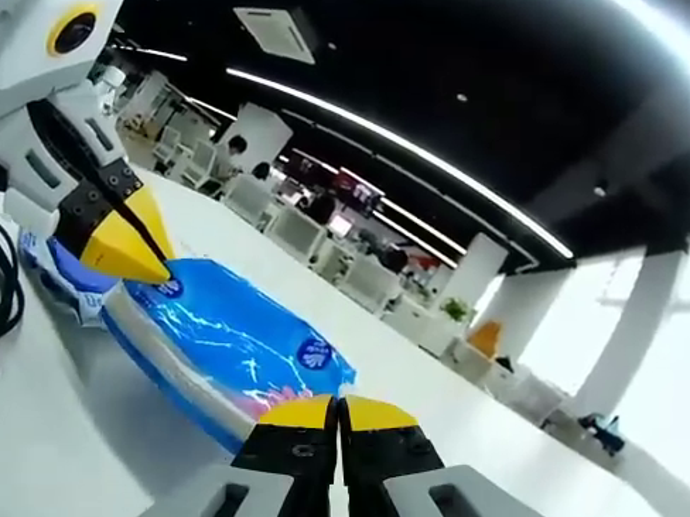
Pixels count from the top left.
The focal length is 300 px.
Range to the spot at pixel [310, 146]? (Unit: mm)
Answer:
4558 mm
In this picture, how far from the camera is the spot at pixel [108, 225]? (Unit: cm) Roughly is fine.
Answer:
11 cm
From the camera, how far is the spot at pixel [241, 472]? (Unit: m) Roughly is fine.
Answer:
0.06 m
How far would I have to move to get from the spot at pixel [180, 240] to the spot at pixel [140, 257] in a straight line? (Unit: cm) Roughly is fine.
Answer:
37 cm
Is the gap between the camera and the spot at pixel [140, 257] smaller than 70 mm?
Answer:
no
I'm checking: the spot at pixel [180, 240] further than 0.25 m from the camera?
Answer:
yes
